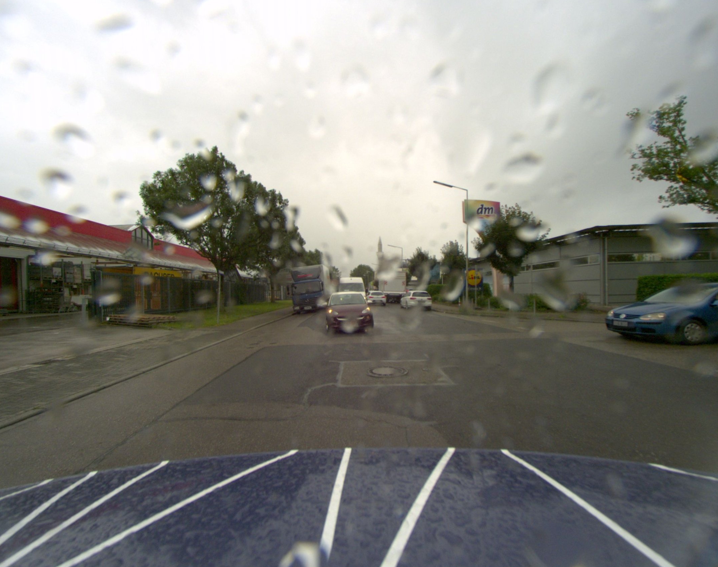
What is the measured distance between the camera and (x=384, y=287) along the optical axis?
3440 centimetres

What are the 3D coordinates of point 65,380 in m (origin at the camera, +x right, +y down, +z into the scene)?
(-5.99, 1.98, 5.93)

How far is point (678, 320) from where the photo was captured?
7.33 m

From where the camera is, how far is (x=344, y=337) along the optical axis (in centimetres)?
1029

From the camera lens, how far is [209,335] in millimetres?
12148

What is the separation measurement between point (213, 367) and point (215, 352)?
7.57ft

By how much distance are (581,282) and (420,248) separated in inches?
930

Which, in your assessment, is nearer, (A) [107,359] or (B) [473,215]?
(A) [107,359]

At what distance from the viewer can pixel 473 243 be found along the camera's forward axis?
21.8 meters

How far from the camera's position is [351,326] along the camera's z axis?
34.3 feet

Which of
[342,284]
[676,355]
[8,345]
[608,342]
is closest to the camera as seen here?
[676,355]

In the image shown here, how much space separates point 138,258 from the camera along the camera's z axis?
30.1 m

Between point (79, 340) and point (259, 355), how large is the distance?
23.2ft

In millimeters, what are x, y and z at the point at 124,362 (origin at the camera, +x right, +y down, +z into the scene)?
(-5995, 2016, 7490)

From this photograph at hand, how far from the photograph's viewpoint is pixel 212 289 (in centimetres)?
2627

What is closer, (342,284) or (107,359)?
(107,359)

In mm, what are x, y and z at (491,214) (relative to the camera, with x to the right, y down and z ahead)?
(10256, -5299, 24461)

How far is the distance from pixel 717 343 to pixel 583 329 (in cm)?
323

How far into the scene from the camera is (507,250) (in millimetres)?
20080

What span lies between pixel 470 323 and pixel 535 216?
10064 millimetres

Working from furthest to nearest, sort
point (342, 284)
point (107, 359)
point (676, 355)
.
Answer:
point (342, 284)
point (107, 359)
point (676, 355)

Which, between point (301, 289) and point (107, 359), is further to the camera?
point (301, 289)

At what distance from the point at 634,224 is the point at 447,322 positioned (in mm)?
14024
